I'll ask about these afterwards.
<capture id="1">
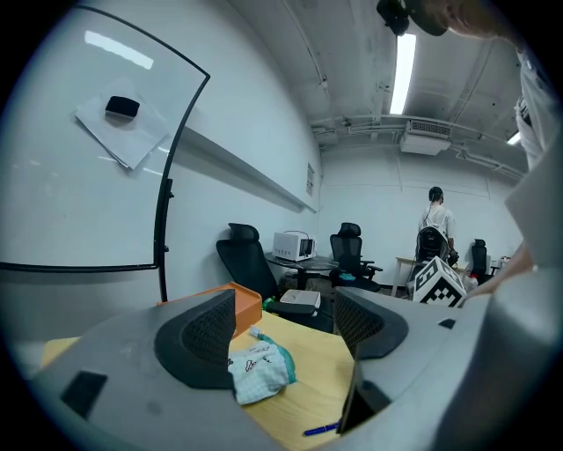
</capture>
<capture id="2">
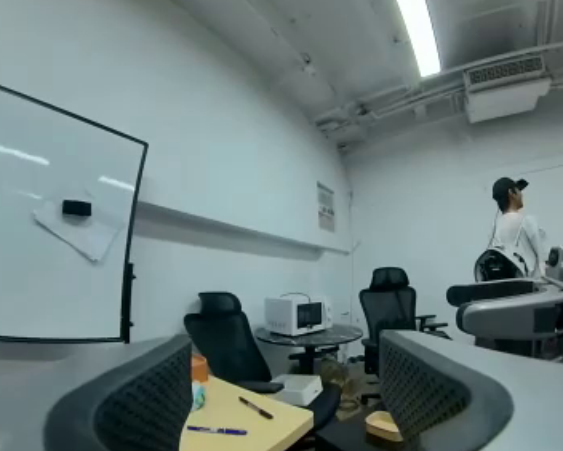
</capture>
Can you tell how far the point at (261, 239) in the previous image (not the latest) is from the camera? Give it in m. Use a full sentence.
The distance between the lens and the point at (261, 239) in the previous image (not the latest) is 1.39m.

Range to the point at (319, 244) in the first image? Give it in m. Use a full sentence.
Seen from the camera, the point at (319, 244) in the first image lies at a depth of 2.77m.

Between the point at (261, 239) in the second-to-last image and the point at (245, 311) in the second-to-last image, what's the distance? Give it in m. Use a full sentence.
A string stretched from the point at (261, 239) in the second-to-last image to the point at (245, 311) in the second-to-last image would measure 1.10m.

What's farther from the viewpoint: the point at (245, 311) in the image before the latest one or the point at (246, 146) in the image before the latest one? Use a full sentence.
Ranking the point at (245, 311) in the image before the latest one and the point at (246, 146) in the image before the latest one by depth, the farther comes out as the point at (246, 146) in the image before the latest one.

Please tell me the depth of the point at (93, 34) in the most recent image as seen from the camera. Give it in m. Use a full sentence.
From where the picture was taken, the point at (93, 34) in the most recent image is about 0.89m away.

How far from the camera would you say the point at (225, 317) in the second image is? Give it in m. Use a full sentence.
The distance between the camera and the point at (225, 317) in the second image comes out to 1.48m.

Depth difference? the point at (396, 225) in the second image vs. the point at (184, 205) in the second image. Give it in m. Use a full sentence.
Subtracting the depth of the point at (184, 205) in the second image from that of the point at (396, 225) in the second image gives 1.56m.

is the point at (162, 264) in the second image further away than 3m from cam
Nope

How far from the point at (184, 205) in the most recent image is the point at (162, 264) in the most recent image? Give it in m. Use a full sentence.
A straight line from the point at (162, 264) in the most recent image to the point at (184, 205) in the most recent image would be 0.37m long.

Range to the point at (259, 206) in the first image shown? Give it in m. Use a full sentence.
Along the camera's viewing axis, the point at (259, 206) in the first image shown is 1.33m out.

